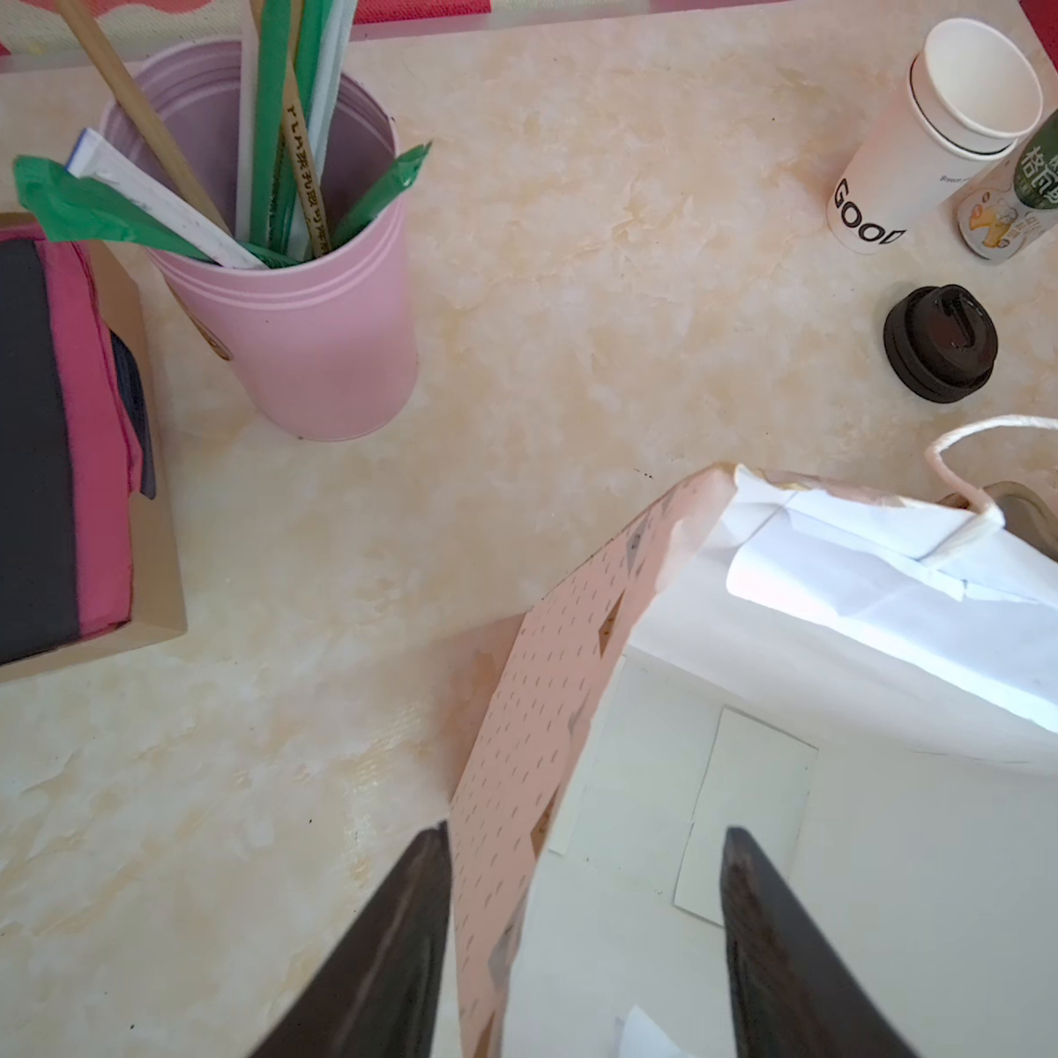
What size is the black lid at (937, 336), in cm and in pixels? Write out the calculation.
Actual size ≈ 8.8 cm
Endpoints: (909, 294), (974, 392)
Size in pixels = √((974 - 909)² + (392 - 294)²) = 118 px
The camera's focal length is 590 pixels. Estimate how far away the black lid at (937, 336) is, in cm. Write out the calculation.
Distance = focal length · actual size / size in pixels = 590 · 8.8 / 118 = 44.0 cm
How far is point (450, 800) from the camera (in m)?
0.332
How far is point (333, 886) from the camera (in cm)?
31.1
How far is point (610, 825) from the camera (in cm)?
34.8
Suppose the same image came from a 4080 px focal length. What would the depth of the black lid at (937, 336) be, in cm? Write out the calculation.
Distance = focal length · actual size / size in pixels = 4080 · 8.8 / 118 = 304.3 cm
